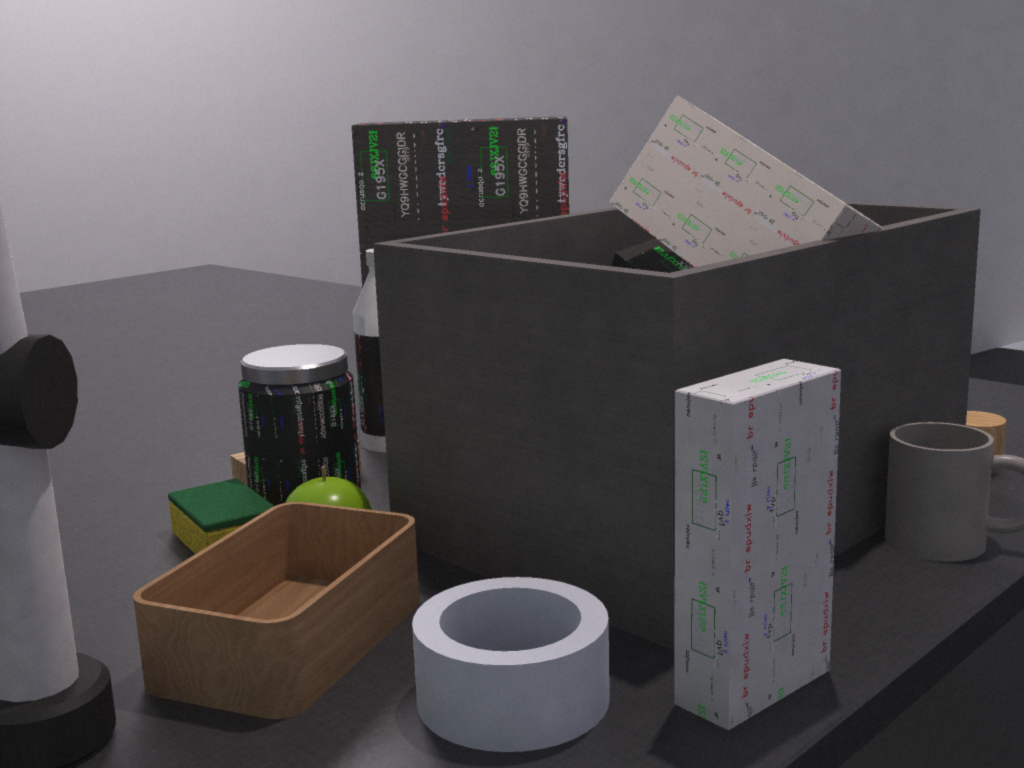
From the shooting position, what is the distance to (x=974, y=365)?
4937 mm

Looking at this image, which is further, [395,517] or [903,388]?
[903,388]

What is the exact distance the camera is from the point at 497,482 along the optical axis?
0.761 m

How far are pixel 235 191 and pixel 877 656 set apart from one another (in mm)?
2654

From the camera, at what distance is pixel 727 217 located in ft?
2.585

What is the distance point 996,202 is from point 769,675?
4.925m

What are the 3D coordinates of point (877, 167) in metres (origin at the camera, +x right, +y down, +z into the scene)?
(1.427, -0.845, 4.529)

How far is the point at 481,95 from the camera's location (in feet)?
11.267

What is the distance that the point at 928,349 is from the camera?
0.856m

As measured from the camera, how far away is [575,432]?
0.701m

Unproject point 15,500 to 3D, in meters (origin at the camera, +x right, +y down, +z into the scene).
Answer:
(-0.237, 0.056, 0.554)

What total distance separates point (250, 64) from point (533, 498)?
254.5 cm

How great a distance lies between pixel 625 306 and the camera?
2.141ft

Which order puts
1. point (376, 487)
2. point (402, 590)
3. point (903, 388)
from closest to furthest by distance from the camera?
point (402, 590)
point (903, 388)
point (376, 487)

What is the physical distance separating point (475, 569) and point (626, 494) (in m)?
0.160

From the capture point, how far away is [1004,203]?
5.062 m
